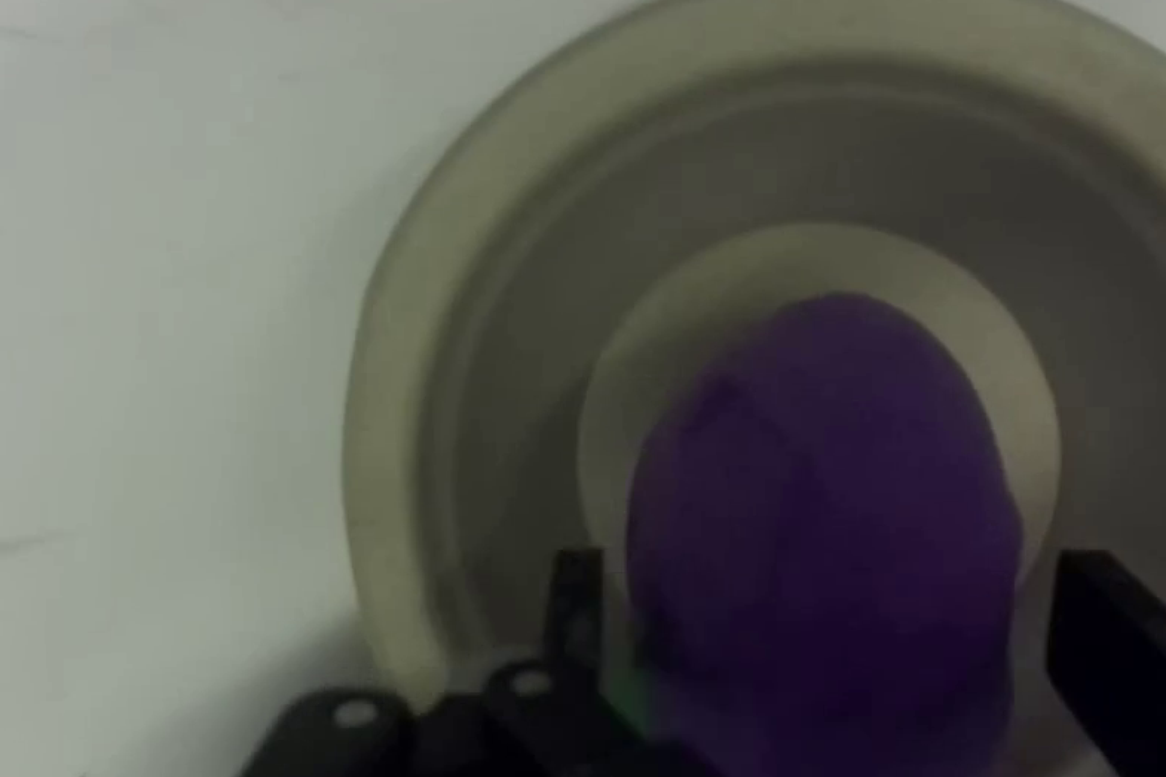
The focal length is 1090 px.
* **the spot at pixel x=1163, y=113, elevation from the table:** 34 millimeters
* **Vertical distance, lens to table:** 203 millimeters
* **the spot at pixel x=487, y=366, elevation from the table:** 23 millimeters
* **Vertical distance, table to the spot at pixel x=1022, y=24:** 33 millimeters
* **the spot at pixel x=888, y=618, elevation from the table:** 61 millimeters
